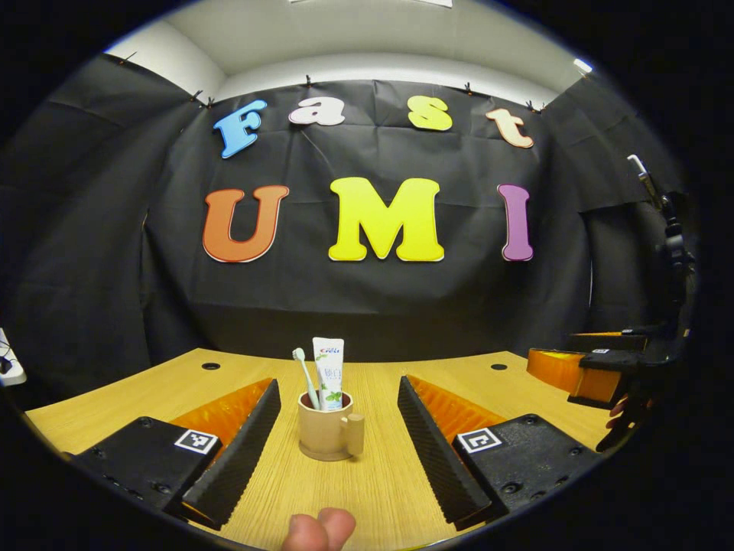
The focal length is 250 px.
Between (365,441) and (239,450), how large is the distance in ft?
1.071

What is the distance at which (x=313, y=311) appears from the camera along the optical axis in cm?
67.4

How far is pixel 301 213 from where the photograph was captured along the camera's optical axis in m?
0.713

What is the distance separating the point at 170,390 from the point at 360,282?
0.596 meters

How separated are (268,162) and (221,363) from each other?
75.4cm

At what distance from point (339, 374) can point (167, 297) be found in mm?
702

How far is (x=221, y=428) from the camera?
7.2 centimetres

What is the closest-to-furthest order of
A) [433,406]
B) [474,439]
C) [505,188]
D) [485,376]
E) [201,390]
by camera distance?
1. [474,439]
2. [433,406]
3. [201,390]
4. [485,376]
5. [505,188]

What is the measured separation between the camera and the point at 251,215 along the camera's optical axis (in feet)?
2.272

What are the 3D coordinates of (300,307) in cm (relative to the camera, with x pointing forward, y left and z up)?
(67.2, 18.7, -10.2)

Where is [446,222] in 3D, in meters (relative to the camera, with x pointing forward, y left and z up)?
(0.743, -0.259, 0.194)

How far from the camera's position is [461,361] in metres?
0.657

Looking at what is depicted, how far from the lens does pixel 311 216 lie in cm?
71.5

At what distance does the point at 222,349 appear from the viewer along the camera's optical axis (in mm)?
650

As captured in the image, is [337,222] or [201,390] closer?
[201,390]

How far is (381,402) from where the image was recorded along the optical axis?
17.35 inches

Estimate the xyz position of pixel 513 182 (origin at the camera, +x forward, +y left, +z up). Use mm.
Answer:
(744, -560, 399)

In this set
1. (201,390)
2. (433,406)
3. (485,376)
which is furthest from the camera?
(485,376)

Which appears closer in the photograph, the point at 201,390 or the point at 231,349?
the point at 201,390

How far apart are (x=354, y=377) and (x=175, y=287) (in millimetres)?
641

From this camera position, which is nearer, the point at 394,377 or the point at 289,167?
the point at 394,377

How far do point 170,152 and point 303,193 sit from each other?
0.627m

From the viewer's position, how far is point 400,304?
2.295 feet
